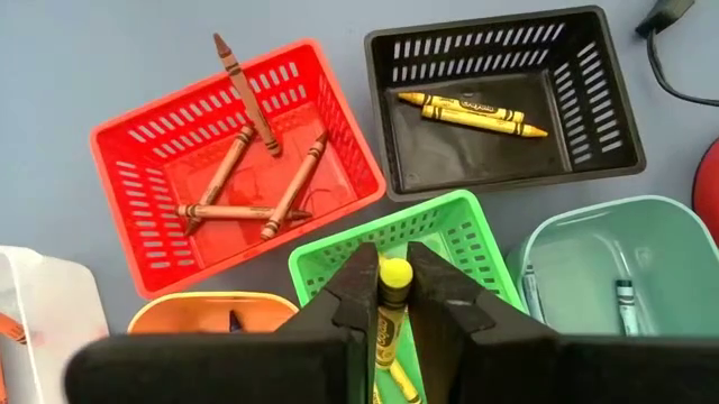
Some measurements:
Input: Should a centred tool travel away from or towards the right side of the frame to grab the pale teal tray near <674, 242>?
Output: Towards.
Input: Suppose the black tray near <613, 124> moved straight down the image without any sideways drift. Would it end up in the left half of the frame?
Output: No.
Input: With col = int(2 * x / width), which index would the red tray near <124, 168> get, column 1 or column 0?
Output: Column 0.
